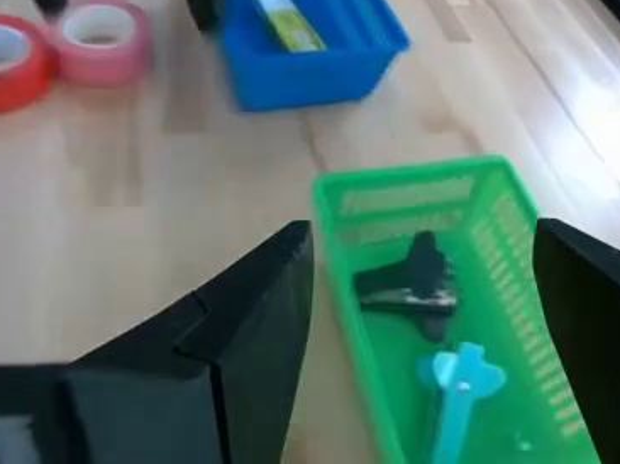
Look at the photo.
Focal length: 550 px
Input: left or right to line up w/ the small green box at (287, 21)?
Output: Left
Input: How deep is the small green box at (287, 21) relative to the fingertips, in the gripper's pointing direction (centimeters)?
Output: ~31.8 centimeters
